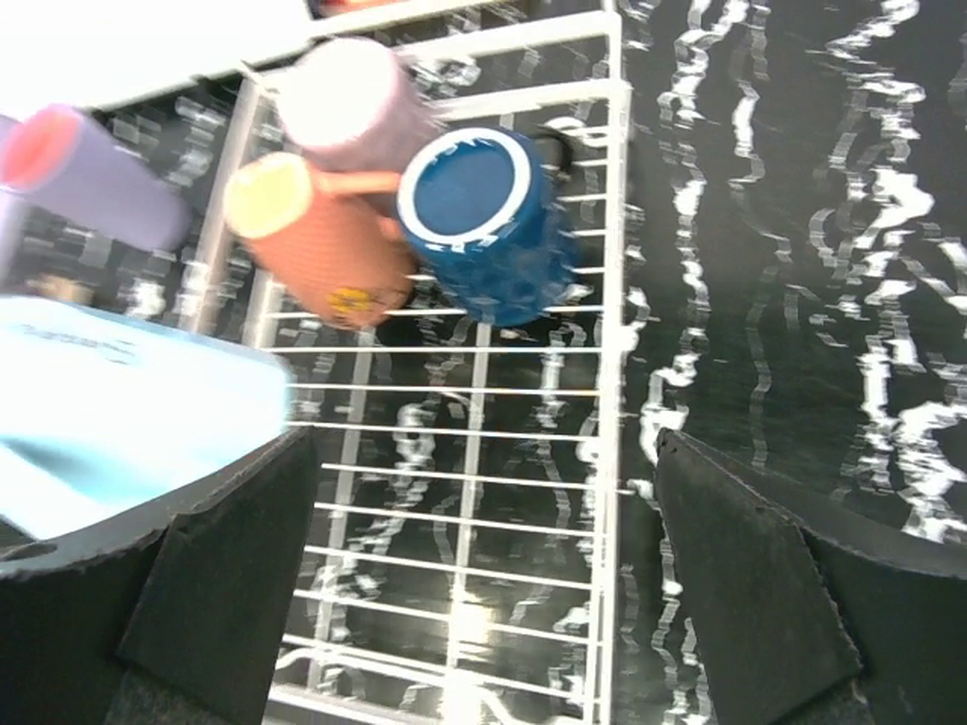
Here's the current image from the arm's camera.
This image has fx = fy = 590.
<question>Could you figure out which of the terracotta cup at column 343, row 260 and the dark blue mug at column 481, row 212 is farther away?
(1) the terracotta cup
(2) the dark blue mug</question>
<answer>(1)</answer>
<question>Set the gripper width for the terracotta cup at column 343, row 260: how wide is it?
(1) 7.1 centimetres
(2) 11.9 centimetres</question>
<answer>(2)</answer>
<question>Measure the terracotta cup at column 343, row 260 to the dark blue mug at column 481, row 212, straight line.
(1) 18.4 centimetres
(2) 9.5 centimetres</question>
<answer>(2)</answer>
